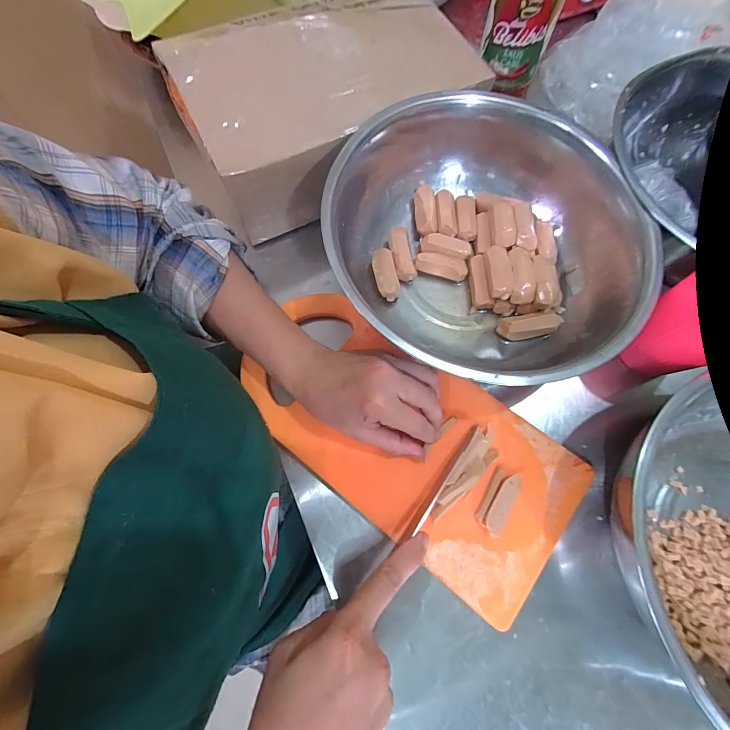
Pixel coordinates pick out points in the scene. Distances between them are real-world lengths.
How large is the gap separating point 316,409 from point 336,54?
0.290 m

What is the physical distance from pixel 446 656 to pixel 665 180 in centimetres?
44.8

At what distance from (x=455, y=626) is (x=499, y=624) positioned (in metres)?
0.032

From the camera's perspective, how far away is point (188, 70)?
0.268m

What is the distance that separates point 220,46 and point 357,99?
0.375 ft

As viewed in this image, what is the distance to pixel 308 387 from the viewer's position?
25.7 cm

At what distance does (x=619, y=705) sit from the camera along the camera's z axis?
0.798ft

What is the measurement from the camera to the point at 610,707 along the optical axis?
0.797ft

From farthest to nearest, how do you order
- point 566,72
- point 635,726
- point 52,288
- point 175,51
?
point 566,72 > point 175,51 > point 635,726 > point 52,288

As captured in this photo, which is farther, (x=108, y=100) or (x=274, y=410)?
(x=108, y=100)

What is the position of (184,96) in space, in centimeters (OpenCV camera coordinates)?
(-14.0, -20.8, 26.7)

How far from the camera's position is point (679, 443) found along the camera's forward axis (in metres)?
0.291

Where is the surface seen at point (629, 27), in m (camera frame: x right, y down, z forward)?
(0.317, -0.405, 0.414)

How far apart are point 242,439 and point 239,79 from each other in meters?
0.280

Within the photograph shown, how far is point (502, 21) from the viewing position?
0.341 metres

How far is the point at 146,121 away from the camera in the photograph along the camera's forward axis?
62.0 cm

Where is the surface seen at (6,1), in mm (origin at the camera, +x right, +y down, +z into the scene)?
(-498, -505, 479)

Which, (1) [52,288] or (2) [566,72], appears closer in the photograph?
(1) [52,288]

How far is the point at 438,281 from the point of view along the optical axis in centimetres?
33.6

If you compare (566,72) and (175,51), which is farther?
(566,72)

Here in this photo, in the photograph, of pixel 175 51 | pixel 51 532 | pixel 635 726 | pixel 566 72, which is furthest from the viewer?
pixel 566 72

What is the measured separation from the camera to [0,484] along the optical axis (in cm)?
10.1

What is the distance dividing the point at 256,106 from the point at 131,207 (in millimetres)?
130
